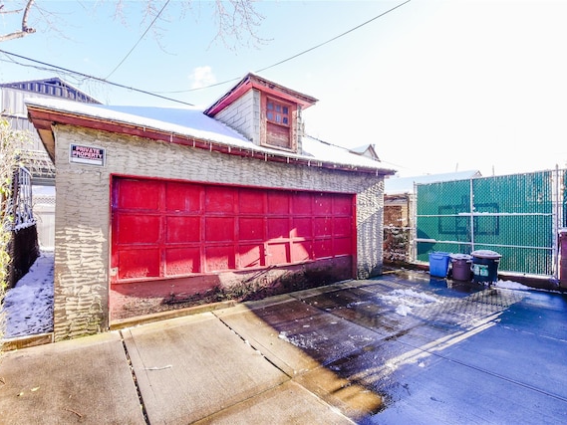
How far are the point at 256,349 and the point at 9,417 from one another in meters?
2.52

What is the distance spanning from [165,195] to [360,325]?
4.36m

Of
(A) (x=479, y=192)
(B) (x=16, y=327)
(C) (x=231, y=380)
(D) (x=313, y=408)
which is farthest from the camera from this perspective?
(A) (x=479, y=192)

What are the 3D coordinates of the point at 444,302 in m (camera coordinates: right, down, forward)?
(3.63, 2.01, 5.69)

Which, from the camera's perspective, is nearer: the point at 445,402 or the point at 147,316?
the point at 445,402

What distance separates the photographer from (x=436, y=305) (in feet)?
18.1

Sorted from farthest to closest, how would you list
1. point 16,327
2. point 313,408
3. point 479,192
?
point 479,192 → point 16,327 → point 313,408

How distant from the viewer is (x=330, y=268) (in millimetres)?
7423

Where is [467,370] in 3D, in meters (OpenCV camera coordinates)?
(2.31, 1.98, 3.16)

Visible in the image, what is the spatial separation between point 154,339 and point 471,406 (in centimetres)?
421

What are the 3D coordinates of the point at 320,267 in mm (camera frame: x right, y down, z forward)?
(1043, 1534, 7206)

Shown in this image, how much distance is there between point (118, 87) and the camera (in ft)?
29.0

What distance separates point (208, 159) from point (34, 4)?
7266 mm

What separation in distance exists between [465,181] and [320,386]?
27.4 feet

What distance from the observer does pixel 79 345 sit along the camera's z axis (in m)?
3.92

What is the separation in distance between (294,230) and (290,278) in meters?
1.24

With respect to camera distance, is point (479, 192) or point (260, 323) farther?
point (479, 192)

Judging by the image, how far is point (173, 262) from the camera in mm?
5154

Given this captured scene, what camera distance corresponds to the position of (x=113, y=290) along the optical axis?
4.59 meters

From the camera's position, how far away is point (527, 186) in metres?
7.06

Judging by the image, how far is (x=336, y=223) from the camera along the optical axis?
771cm

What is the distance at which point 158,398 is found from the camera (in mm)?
2758
